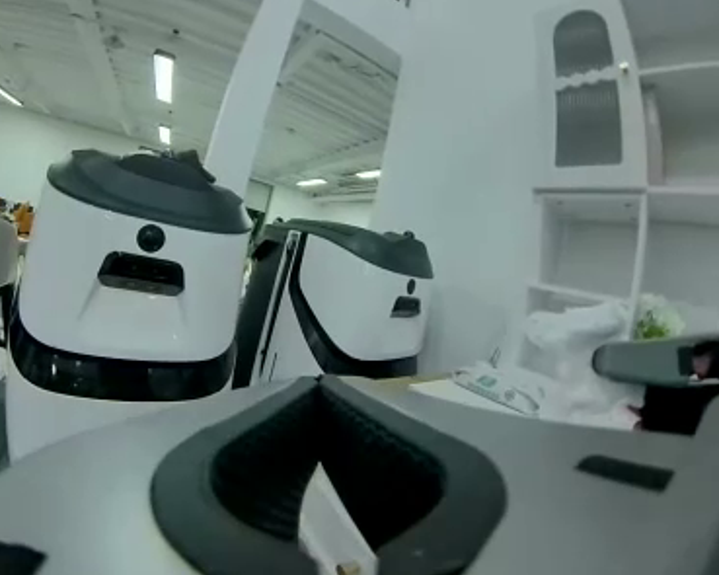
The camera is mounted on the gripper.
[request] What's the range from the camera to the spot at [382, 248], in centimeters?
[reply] The depth is 90.2 centimeters.
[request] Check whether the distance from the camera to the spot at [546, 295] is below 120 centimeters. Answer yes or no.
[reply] yes
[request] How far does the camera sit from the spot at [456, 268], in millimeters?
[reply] It's about 1190 millimeters away.
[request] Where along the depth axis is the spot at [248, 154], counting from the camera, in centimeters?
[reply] Its depth is about 119.1 centimeters.
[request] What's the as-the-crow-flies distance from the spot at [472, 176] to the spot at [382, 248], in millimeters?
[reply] 587 millimeters
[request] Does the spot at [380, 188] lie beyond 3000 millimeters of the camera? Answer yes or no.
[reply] no
